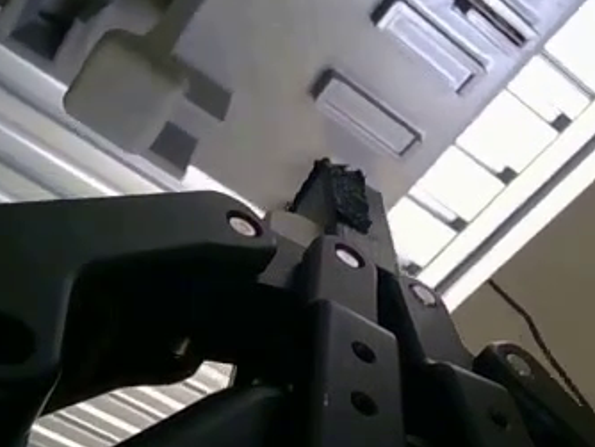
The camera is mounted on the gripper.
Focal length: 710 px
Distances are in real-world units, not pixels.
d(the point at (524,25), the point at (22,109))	256 mm
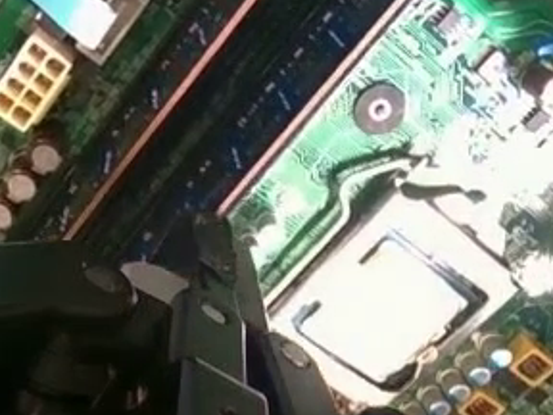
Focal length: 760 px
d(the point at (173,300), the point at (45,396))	28 mm
